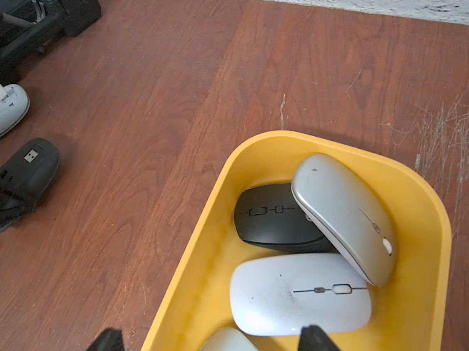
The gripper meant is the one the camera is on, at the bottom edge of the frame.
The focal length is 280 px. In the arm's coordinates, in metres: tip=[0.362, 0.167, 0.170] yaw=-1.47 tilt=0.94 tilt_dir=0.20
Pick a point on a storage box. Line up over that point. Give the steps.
Storage box: pixel (285, 136)
Spot straight below the gripper: (237, 340)
Gap right in the picture ≈ 0.048 m
Gap up in the picture ≈ 0.145 m
Picture right, in the arm's axes = (cos(yaw), sin(yaw)) = (cos(-1.47), sin(-1.47)) = (0.101, -0.995)
Picture up, in the arm's axes = (-sin(yaw), cos(yaw)) = (0.995, 0.101)
Move = gap right · picture right + gap up · picture up = 0.048 · (0.101, -0.995) + 0.145 · (0.995, 0.101) = (0.149, -0.033) m
Target = tip + move = (0.362, 0.167) + (0.149, -0.033) = (0.511, 0.134) m
Length of the move = √(0.149² + (-0.033)²) = 0.153 m
Lined up before moving (within 0.02 m)? 0.153 ≥ 0.02, so no
